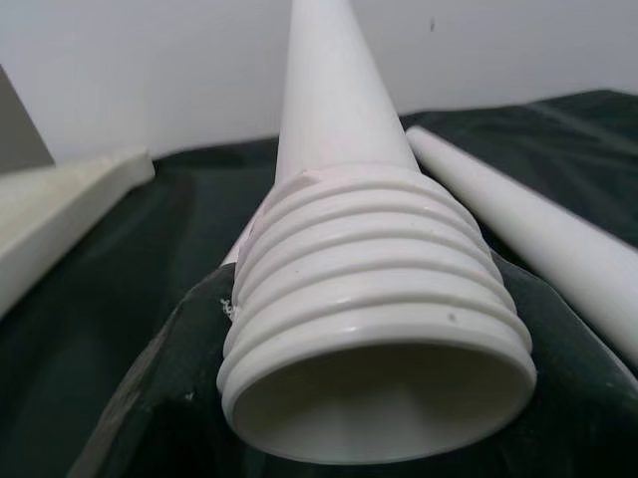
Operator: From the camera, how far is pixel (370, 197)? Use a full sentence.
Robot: The distance between the camera and pixel (370, 197) comes out to 6.1 cm.
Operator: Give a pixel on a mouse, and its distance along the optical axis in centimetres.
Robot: I can't tell, because I don't see any mouse.
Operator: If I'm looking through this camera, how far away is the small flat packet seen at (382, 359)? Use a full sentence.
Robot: This image doesn't seem to have a small flat packet in it.
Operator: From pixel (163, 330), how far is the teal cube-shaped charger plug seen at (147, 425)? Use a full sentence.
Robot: I'd need a view that shows the teal cube-shaped charger plug, and this one doesn't.
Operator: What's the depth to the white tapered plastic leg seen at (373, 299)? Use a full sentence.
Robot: Judging by eye, the white tapered plastic leg seen at (373, 299) is 5.3 cm from the camera.
